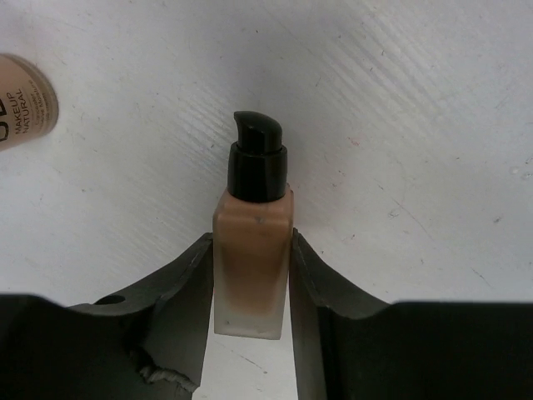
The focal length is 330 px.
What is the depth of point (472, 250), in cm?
15.7
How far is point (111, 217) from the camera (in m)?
0.168
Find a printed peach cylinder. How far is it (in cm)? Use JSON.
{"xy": [21, 96], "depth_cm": 12.3}
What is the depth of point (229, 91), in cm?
13.5
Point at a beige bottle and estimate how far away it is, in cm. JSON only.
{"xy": [252, 267], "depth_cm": 13.3}
